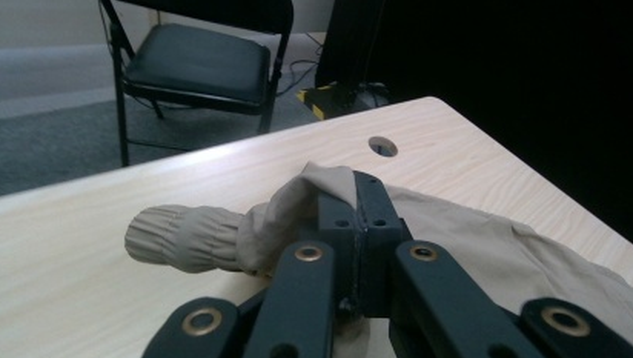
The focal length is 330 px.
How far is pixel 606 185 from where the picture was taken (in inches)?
39.54

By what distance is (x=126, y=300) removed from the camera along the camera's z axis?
280 mm

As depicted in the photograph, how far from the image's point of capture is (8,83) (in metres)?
1.23

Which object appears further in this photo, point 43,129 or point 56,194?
point 43,129

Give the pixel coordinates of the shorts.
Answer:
[487, 240]

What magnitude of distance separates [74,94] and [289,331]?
1672 millimetres

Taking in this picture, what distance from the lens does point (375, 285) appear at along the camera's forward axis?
0.08 meters

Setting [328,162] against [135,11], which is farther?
[135,11]

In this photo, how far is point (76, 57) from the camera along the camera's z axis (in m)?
1.28

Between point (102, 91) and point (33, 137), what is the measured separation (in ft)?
1.13

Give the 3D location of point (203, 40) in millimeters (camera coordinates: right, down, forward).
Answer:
(-364, -446, 1069)

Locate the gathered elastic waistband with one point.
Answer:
(180, 237)

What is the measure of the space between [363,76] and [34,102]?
1.40m

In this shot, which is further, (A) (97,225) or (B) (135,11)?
(B) (135,11)

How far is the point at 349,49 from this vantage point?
5.118ft

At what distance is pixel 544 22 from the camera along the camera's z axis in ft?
3.43

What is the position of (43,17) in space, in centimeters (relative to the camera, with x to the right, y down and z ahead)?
(-88.8, -52.6, 107.4)

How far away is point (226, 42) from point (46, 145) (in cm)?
72.8

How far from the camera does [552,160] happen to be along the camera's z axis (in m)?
1.11
